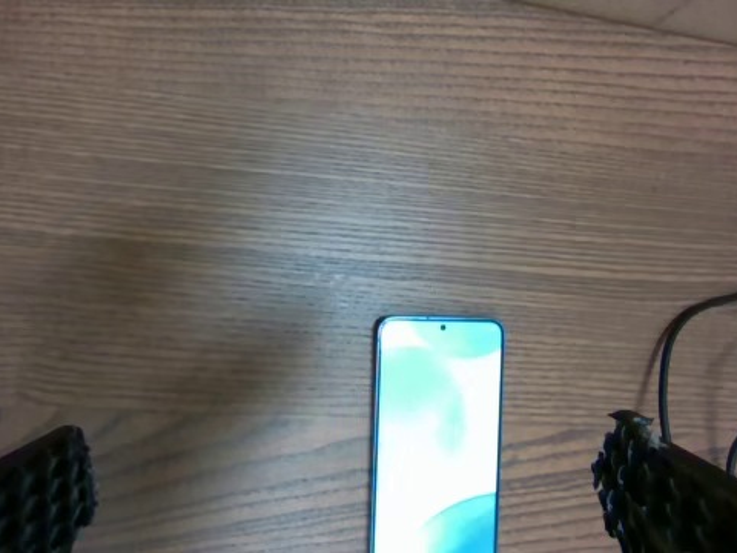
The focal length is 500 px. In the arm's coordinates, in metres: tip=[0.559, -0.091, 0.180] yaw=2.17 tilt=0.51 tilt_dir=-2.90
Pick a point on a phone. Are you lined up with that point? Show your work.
Phone: pixel (438, 352)
Spot straight below the gripper: (264, 344)
Error right in the picture ≈ 0.096 m
Error up in the picture ≈ -0.004 m
Picture right, in the arm's axes = (cos(yaw), sin(yaw)) = (cos(2.17), sin(2.17)) = (-0.564, 0.826)
Picture up, in the arm's axes = (-sin(yaw), cos(yaw)) = (-0.826, -0.564)
Move = error right × picture right + error up × picture up = 0.096 × (-0.564, 0.826) + (-0.004) × (-0.826, -0.564) = (-0.051, 0.082) m
New position = tip + move = (0.559, -0.091) + (-0.051, 0.082) = (0.508, -0.009) m
Distance to move = √((-0.051)² + 0.082²) = 0.097 m
Lined up (within 0.02 m)? 0.097 ≥ 0.02, so no
